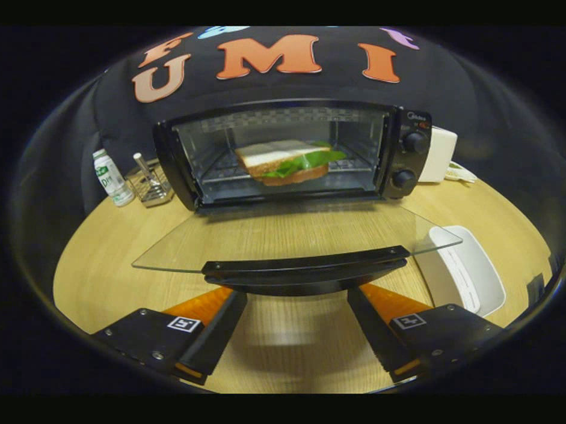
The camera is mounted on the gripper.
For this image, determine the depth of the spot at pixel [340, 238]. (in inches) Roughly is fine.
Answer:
Its depth is about 10 inches.
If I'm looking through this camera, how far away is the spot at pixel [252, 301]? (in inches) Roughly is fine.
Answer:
Close to 8 inches.
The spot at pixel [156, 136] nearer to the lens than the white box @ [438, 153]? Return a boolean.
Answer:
true
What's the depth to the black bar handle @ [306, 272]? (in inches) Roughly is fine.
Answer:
Close to 4 inches.
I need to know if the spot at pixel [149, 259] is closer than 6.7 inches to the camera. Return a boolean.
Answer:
false
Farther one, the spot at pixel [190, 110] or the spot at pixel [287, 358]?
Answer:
The spot at pixel [190, 110] is the more distant one.
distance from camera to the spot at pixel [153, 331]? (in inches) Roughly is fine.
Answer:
Depth: 2 inches.
